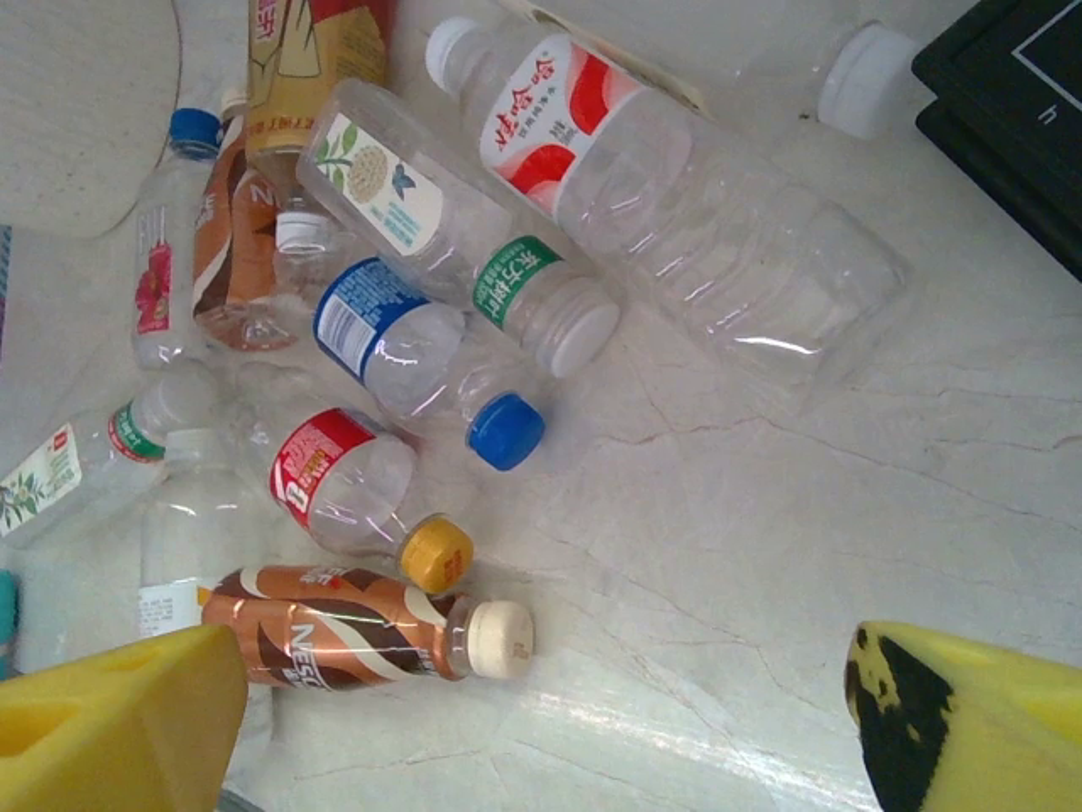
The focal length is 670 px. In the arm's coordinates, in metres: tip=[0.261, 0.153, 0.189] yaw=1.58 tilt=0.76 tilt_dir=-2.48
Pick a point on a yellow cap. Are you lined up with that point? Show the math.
Yellow cap: at (437, 550)
Going straight down, the gripper lands at: (785, 551)
Gap right in the picture ≈ -0.133 m
Gap up in the picture ≈ -0.002 m
Picture right, in the arm's axes = (cos(yaw), sin(yaw)) = (cos(1.58), sin(1.58)) = (-0.009, 1.000)
Picture up, in the arm's axes = (-sin(yaw), cos(yaw)) = (-1.000, -0.009)
Move = gap right × picture right + gap up × picture up = -0.133 × (-0.009, 1.000) + (-0.002) × (-1.000, -0.009) = (0.003, -0.133) m
Target = tip + move = (0.261, 0.153) + (0.003, -0.133) = (0.264, 0.020) m
Distance to move = √(0.003² + (-0.133)²) = 0.133 m
Lined up (within 0.02 m)? 0.133 ≥ 0.02, so no
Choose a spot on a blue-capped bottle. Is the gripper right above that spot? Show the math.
Blue-capped bottle: at (426, 359)
Going straight down, the gripper lands at: (785, 551)
Gap right in the picture ≈ -0.131 m
Gap up in the picture ≈ 0.078 m
Picture right, in the arm's axes = (cos(yaw), sin(yaw)) = (cos(1.58), sin(1.58)) = (-0.009, 1.000)
Picture up, in the arm's axes = (-sin(yaw), cos(yaw)) = (-1.000, -0.009)
Move = gap right × picture right + gap up × picture up = -0.131 × (-0.009, 1.000) + 0.078 × (-1.000, -0.009) = (-0.077, -0.132) m
Target = tip + move = (0.261, 0.153) + (-0.077, -0.132) = (0.184, 0.021) m
Distance to move = √((-0.077)² + (-0.132)²) = 0.153 m
Lined up (within 0.02 m)? 0.153 ≥ 0.02, so no
